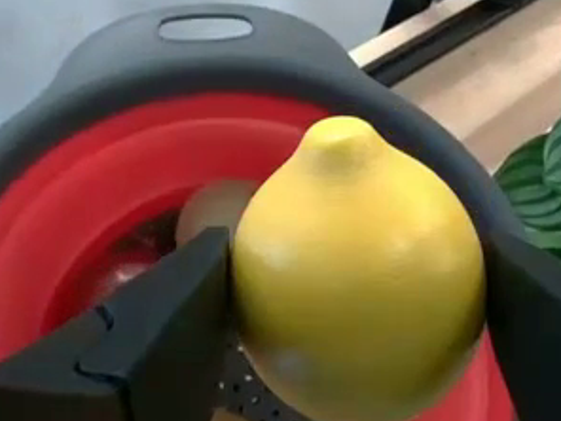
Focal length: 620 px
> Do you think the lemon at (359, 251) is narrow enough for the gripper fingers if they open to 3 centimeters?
no
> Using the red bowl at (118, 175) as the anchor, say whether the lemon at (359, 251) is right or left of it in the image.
right
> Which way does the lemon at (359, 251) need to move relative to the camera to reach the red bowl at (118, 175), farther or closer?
farther
